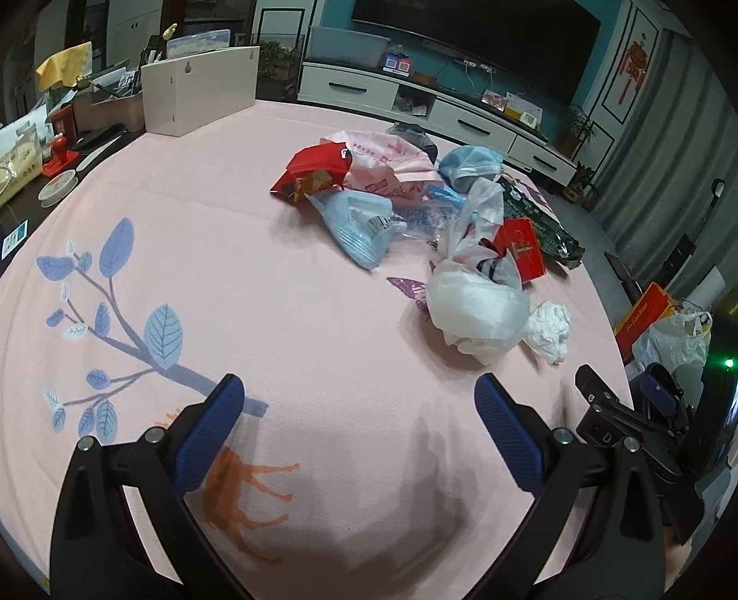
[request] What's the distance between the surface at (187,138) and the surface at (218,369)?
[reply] 33.3 centimetres
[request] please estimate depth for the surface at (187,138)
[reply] 28.6 centimetres
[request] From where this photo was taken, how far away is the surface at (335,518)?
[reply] 10.1 centimetres
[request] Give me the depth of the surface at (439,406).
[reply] 14.7 centimetres
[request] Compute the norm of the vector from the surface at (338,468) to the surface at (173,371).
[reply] 9.9 centimetres
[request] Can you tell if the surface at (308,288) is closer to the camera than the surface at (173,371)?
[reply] no
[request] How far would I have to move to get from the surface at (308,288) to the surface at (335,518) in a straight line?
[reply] 13.4 centimetres
